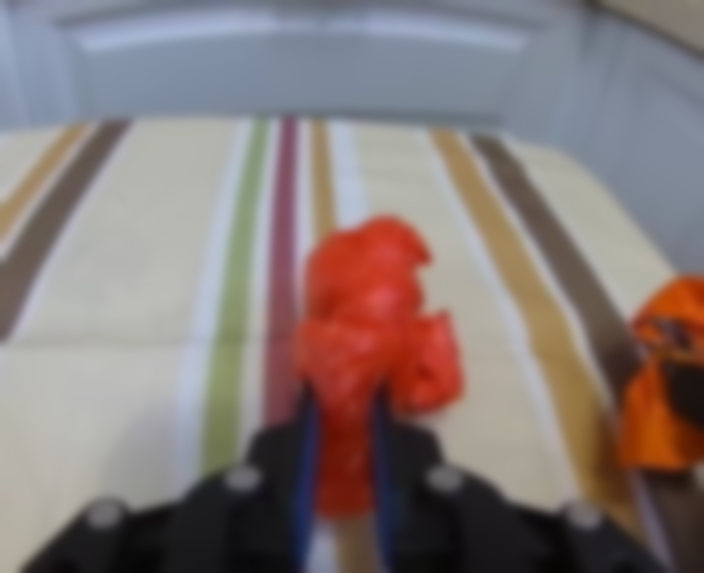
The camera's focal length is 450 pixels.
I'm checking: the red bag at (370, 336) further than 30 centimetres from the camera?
no

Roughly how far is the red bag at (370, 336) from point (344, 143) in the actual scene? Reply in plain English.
A straight line from the red bag at (370, 336) to point (344, 143) would be 20.4 centimetres long.

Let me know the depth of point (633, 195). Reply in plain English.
Point (633, 195) is at a depth of 54.6 centimetres.

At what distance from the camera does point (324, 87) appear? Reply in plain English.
Along the camera's viewing axis, point (324, 87) is 53.8 centimetres out.

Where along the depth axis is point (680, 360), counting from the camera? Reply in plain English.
Point (680, 360) sits 12.6 centimetres from the camera.

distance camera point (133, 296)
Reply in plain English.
The camera sees point (133, 296) at a depth of 17.8 centimetres.

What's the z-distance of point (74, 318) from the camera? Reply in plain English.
The distance between the lens and point (74, 318) is 16.5 centimetres.

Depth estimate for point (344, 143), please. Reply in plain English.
In camera coordinates, point (344, 143) has a depth of 29.3 centimetres.

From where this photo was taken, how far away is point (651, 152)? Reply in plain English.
From the lens, point (651, 152) is about 49.6 centimetres away.

